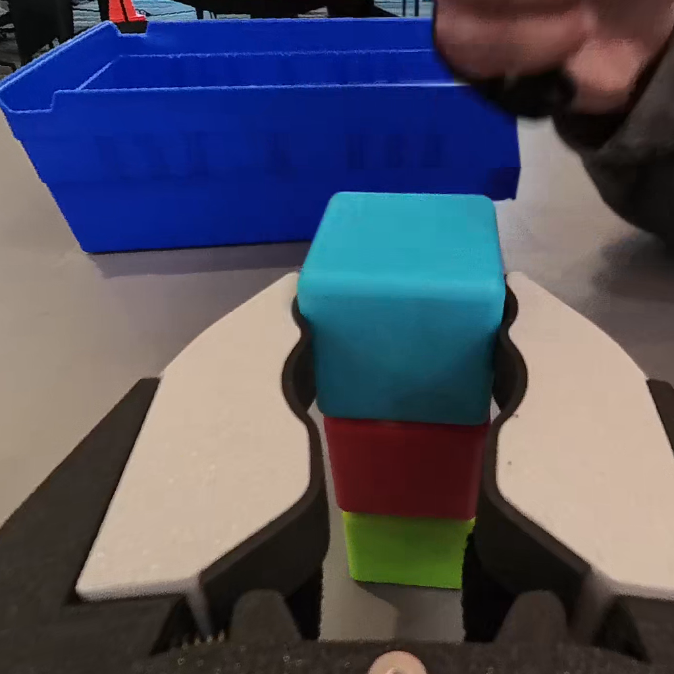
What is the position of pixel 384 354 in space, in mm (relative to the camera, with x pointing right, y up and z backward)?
(11, -3, -111)

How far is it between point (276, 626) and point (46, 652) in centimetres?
2.4

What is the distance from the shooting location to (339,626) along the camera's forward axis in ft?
0.574

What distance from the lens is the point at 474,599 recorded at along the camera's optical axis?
6.88 inches

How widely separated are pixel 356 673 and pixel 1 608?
4.1 centimetres

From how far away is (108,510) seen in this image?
0.246ft

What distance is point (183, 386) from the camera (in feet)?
0.311

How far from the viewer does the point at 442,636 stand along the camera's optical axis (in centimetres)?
16.8

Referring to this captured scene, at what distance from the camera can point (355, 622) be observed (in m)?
0.176

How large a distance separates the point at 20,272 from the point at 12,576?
333 mm

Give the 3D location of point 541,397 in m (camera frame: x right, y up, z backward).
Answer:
(0.035, -0.010, -0.084)

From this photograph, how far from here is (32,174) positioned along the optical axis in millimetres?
476

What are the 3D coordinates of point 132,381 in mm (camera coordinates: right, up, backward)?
(-94, -21, -272)

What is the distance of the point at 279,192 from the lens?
13.19 inches

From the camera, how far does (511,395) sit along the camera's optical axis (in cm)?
9.2
